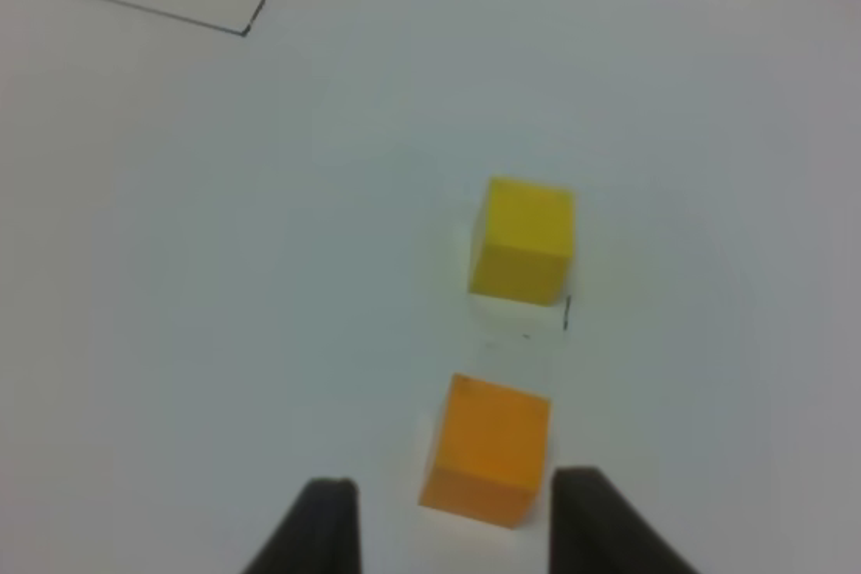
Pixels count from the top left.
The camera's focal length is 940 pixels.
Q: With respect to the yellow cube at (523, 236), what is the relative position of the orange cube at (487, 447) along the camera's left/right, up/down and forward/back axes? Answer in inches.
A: left 0.8, down 3.2, back 2.5
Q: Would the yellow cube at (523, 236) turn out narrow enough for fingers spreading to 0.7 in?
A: no
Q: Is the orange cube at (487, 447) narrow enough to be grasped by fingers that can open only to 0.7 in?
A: no
